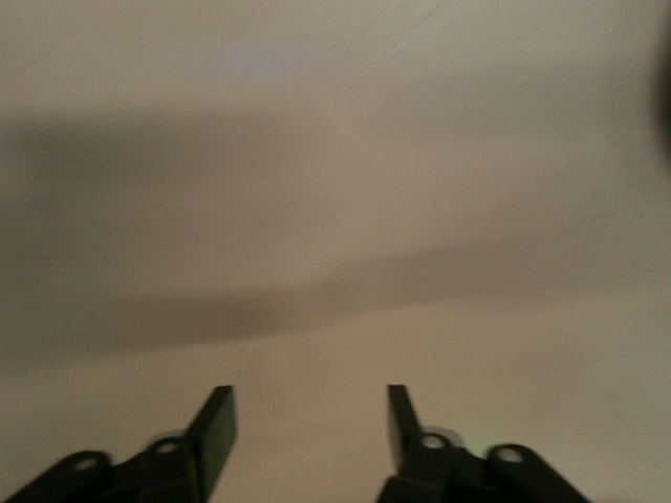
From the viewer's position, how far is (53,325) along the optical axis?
229mm

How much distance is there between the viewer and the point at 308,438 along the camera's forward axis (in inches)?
11.64

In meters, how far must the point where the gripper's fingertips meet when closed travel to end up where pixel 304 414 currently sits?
0.132

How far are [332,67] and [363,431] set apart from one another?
24.6 cm

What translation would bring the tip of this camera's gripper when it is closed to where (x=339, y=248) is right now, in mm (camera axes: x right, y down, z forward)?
(11, -62, 69)

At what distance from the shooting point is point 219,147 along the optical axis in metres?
0.200

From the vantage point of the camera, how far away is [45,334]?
23.1 cm

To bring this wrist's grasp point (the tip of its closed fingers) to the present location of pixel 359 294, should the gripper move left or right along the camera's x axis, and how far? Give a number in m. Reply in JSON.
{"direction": "right", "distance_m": 0.024}

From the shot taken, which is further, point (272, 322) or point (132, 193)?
point (272, 322)

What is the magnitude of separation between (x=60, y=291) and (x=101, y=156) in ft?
0.271

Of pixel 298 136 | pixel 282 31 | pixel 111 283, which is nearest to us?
pixel 282 31

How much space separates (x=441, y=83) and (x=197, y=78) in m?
0.118

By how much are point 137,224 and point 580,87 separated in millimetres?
244

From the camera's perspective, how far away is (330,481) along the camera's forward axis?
0.319 metres

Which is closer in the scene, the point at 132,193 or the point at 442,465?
the point at 442,465

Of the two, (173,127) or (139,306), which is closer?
(173,127)

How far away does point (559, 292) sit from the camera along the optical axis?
26.9cm

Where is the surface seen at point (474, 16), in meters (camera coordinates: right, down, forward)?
(0.065, -0.112, 0.191)

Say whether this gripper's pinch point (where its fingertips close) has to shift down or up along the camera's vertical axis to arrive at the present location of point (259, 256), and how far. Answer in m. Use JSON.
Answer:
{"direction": "up", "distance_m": 0.058}

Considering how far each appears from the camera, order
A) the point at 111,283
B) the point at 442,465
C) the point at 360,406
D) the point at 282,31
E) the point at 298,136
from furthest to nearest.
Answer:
the point at 360,406 → the point at 111,283 → the point at 298,136 → the point at 282,31 → the point at 442,465

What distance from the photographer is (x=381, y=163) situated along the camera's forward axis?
21.5 cm

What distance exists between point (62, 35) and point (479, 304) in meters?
0.262

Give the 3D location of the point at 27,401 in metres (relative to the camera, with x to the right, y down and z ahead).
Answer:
(-0.192, 0.092, 0.249)

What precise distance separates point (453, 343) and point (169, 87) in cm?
22.6

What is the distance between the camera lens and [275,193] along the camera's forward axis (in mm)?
214

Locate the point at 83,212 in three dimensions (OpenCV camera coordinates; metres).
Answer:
(-0.130, -0.021, 0.205)

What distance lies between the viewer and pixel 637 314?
28.8 centimetres
